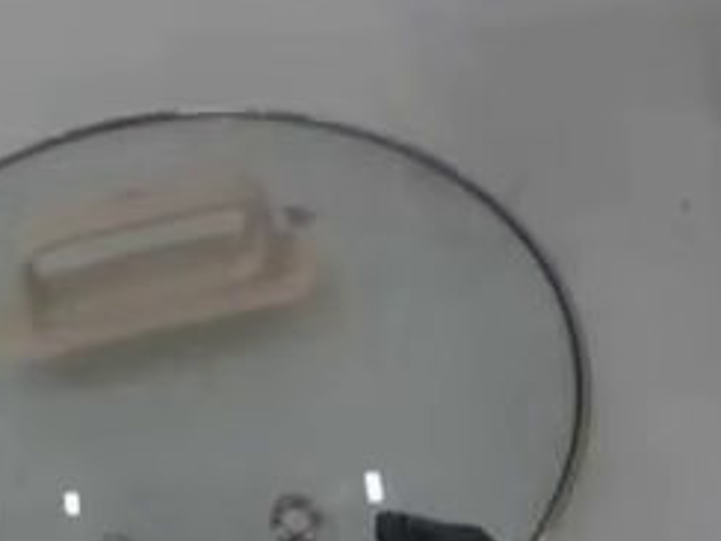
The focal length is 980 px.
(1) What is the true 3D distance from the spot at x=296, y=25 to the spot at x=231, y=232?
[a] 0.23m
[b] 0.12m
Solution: a
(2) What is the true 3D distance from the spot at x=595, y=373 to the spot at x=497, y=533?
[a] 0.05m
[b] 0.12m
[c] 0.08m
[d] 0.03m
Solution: c
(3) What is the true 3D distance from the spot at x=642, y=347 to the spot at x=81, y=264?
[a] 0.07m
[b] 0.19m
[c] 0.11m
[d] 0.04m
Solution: b
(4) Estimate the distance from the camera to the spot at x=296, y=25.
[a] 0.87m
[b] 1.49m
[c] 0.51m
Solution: c
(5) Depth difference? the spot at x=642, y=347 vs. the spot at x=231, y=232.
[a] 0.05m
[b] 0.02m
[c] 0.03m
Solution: a
